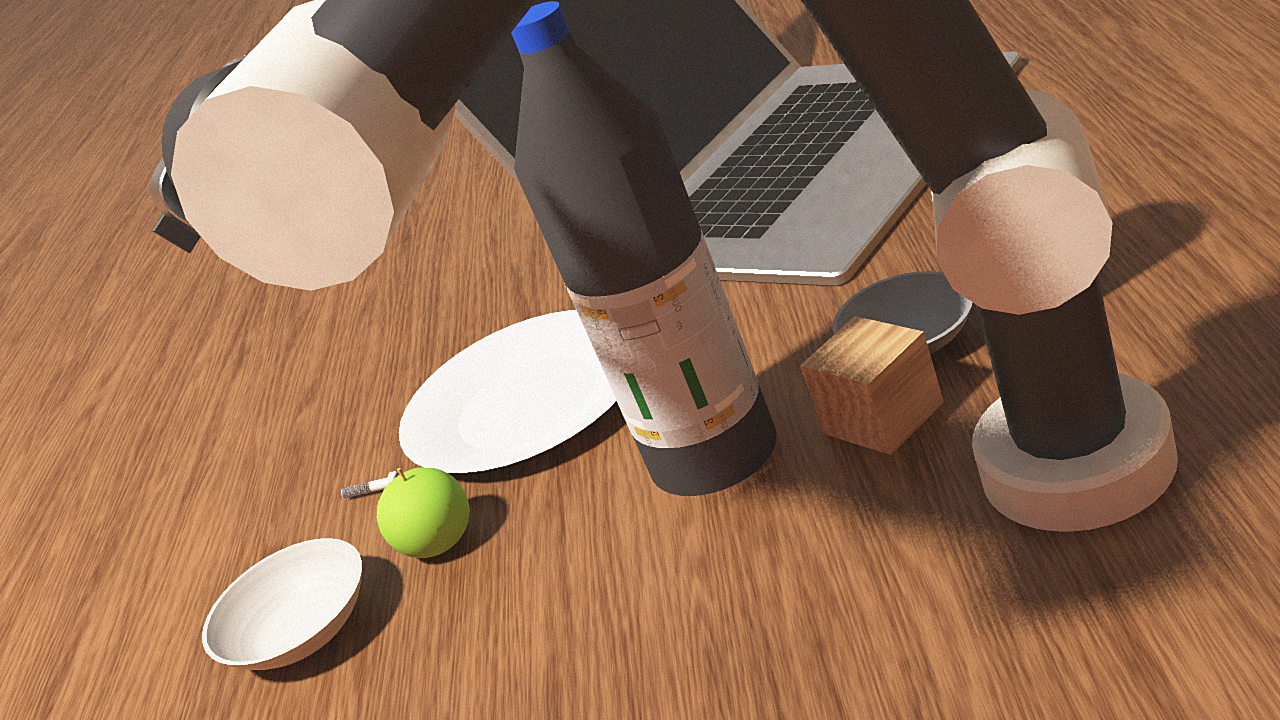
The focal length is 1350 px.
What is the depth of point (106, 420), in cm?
126.1
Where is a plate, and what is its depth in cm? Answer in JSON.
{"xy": [507, 397], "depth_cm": 103.0}
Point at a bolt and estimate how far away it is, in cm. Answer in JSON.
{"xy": [368, 486], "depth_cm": 98.6}
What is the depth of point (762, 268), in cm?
103.9
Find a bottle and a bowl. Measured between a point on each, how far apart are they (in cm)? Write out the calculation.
Bottle: at (636, 265), depth ≈ 76.6 cm
Bowl: at (284, 606), depth ≈ 90.5 cm
Difference across the image ≈ 32.2 cm
Depth difference = 90.5 - 76.6 = 13.9 cm
Distance = sqrt(difference across the image^2 + depth difference^2) = sqrt(32.2^2 + 13.9^2) = 35.1 cm
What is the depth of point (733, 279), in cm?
105.9
